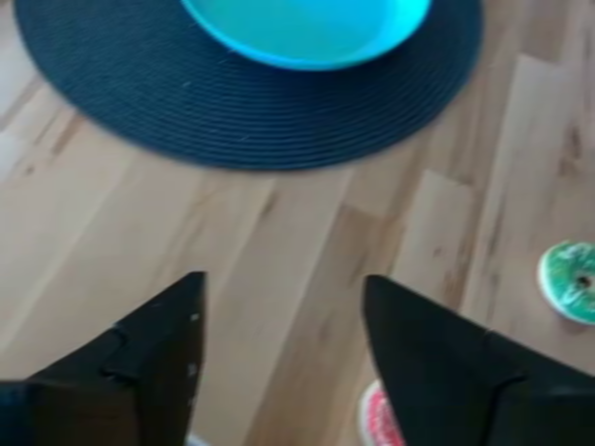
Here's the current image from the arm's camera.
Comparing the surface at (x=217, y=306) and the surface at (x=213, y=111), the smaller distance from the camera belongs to the surface at (x=217, y=306).
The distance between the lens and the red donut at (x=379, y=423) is 22.1 cm.
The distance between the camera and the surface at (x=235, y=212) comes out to 27.5 cm.
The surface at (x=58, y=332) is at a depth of 22.8 cm.
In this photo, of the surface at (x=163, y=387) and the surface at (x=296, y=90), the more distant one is the surface at (x=296, y=90).
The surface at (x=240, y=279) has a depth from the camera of 25.7 cm.
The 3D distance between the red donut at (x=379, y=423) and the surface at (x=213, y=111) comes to 22.0 cm.
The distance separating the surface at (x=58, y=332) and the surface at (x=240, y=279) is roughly 10.5 cm.
